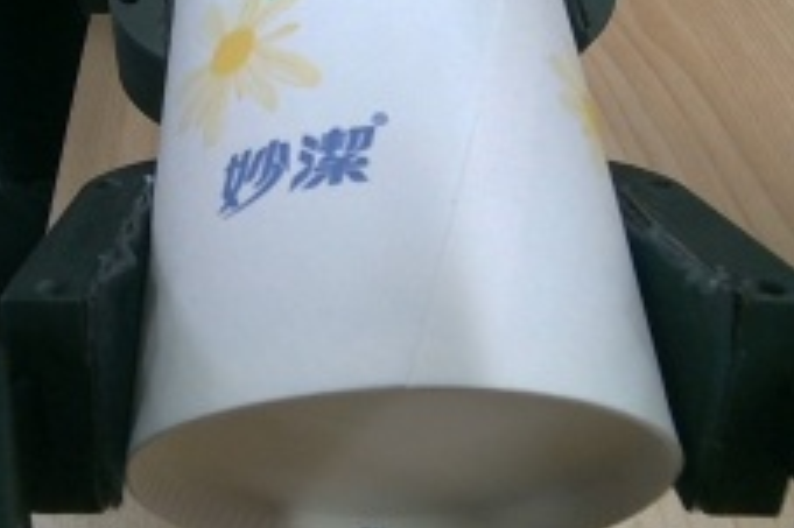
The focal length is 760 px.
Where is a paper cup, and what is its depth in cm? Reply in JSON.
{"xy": [403, 410], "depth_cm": 6.4}
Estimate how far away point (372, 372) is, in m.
0.061
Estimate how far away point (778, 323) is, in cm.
6.6
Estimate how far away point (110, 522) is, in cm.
18.6
